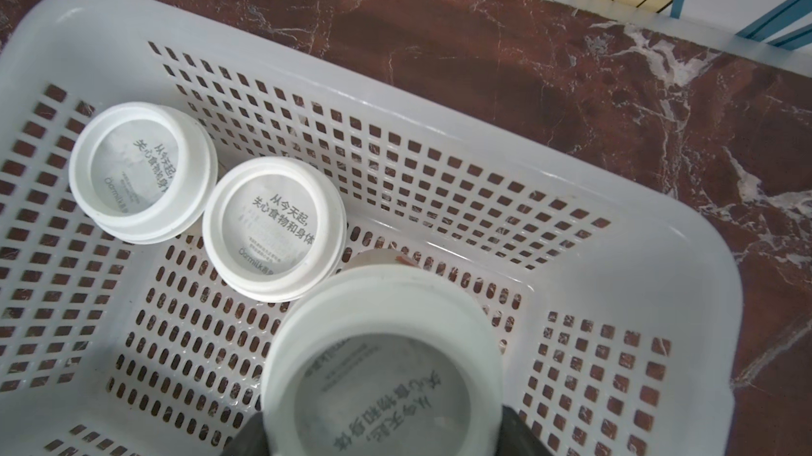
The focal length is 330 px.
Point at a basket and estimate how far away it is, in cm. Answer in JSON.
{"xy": [98, 359], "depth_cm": 23.1}
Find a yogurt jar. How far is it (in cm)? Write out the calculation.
Position in the image: (276, 211)
Endpoints: (216, 269), (332, 184)
Size in pixels = sqrt((332 - 216)^2 + (269 - 184)^2) = 144 px
Physical size: about 6.9 cm
Depth = focal length * physical size / size in pixels = 330 * 6.9 / 144 = 15.8 cm
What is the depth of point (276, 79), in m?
0.160
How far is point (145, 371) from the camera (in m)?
0.237
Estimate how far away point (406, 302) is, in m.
0.082
